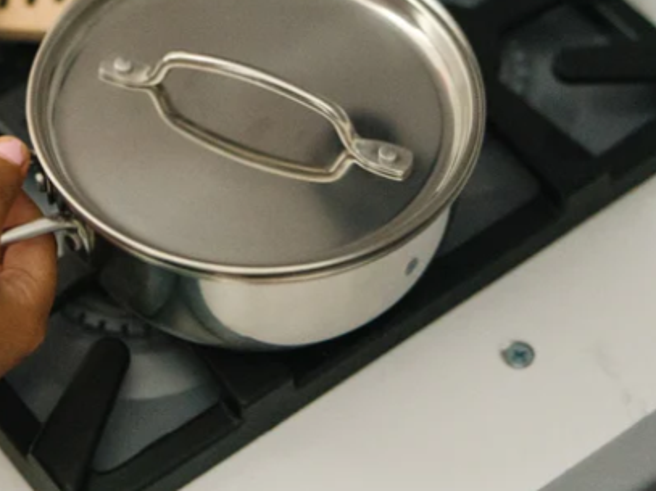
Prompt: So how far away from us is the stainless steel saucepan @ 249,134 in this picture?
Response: 29.0 in

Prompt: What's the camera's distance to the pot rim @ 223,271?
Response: 27.2 in

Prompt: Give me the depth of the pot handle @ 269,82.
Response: 28.3 in

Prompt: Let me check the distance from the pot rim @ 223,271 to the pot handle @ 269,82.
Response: 2.3 in

